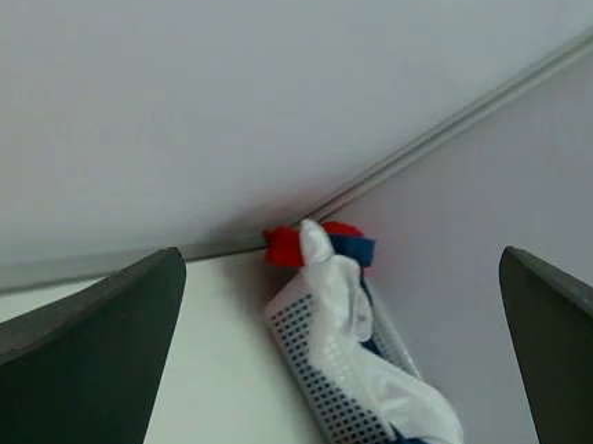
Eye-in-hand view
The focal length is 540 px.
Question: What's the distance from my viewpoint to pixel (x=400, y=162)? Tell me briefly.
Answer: Pixel (x=400, y=162) sits 92.2cm from the camera.

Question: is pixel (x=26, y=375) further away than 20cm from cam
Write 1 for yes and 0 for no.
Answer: 0

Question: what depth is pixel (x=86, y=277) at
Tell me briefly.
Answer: Seen from the camera, pixel (x=86, y=277) lies at a depth of 55.5cm.

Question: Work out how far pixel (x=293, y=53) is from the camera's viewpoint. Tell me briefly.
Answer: The range from the camera to pixel (x=293, y=53) is 40.2cm.

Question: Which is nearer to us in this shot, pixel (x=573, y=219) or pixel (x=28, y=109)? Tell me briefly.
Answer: Of pixel (x=573, y=219) and pixel (x=28, y=109), the camera is closer to pixel (x=28, y=109).

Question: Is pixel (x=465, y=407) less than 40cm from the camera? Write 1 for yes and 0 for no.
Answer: 0

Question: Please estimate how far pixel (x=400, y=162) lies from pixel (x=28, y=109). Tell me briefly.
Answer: The distance of pixel (x=400, y=162) from pixel (x=28, y=109) is about 69.4cm.

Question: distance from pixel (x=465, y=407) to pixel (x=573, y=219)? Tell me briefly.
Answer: The real-world distance between pixel (x=465, y=407) and pixel (x=573, y=219) is approximately 35.9cm.

